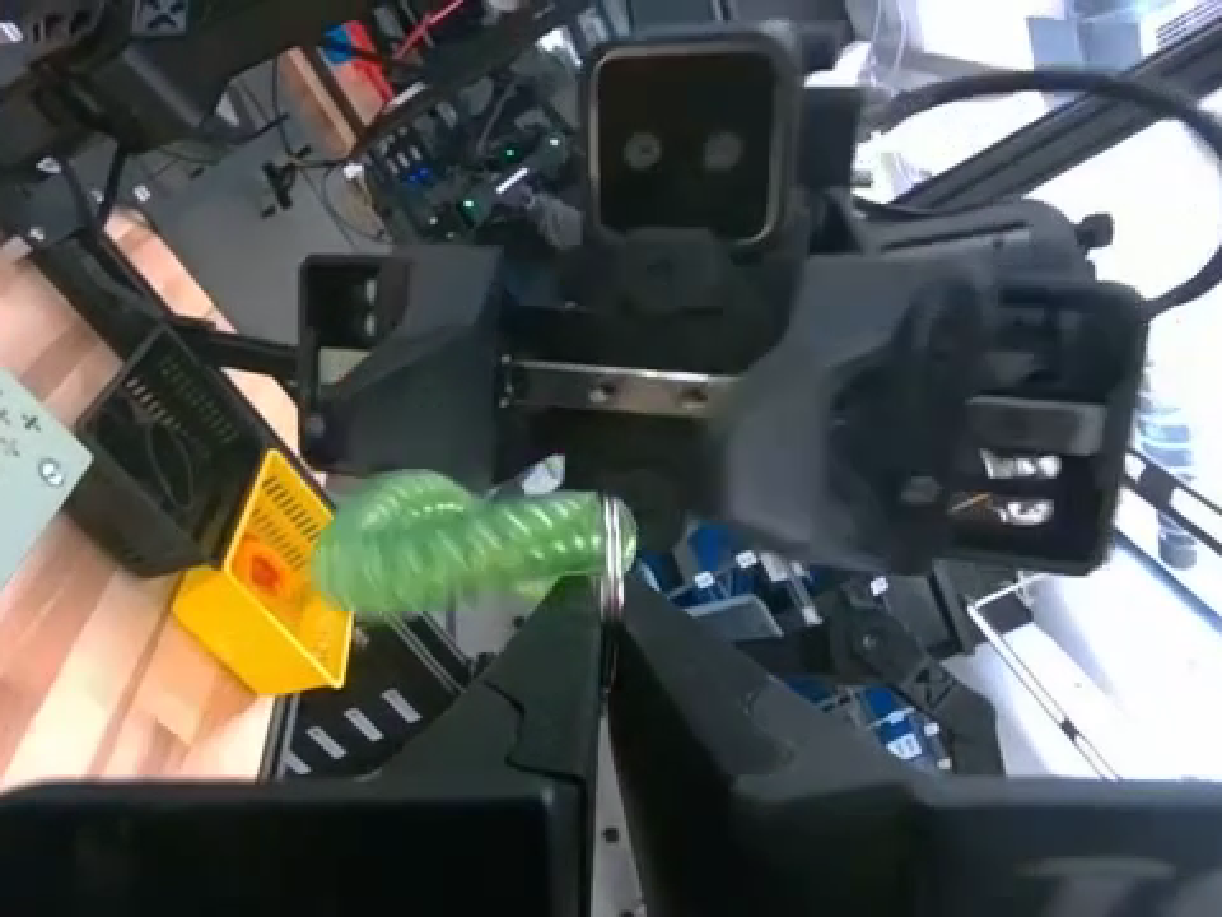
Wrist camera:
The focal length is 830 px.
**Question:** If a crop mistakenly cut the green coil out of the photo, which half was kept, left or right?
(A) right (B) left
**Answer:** A

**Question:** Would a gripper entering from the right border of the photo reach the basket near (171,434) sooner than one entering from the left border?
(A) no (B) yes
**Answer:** A

